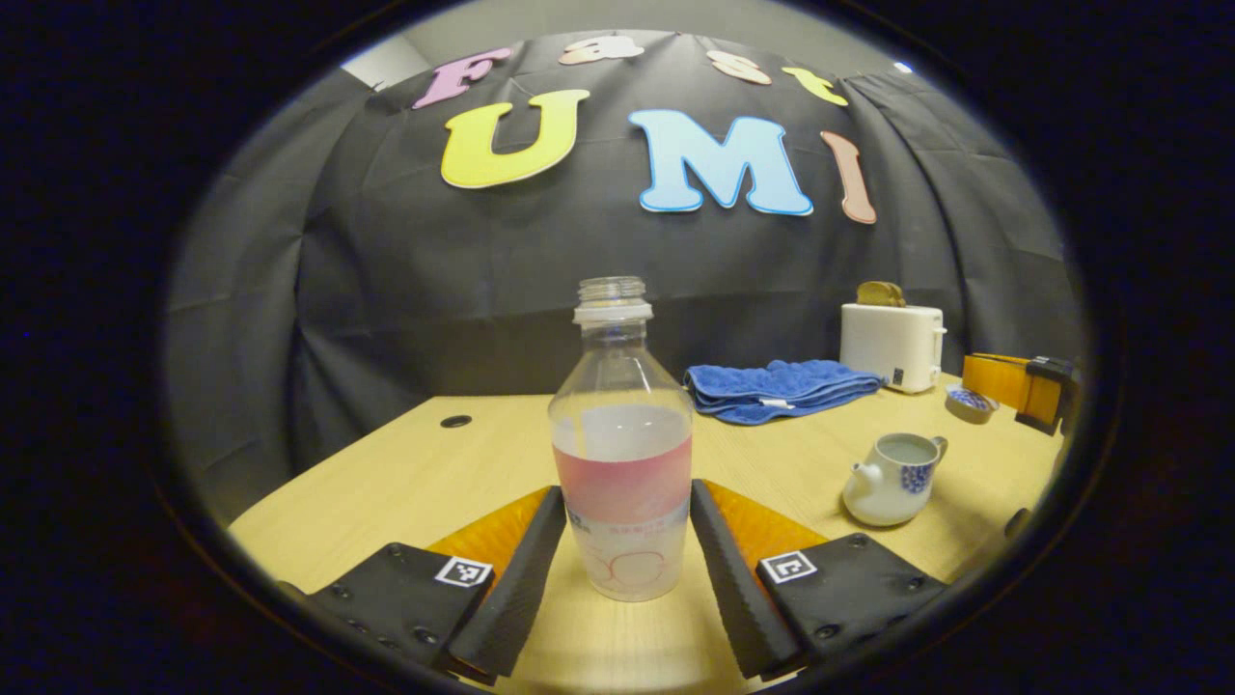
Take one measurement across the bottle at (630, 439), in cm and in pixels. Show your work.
Real span: about 5.2 cm
Edge pixels: (552, 439), (690, 439)
Apparent span = 690 - 552 = 138 px
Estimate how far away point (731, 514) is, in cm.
10.1
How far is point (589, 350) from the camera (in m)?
0.11
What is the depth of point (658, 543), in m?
0.11
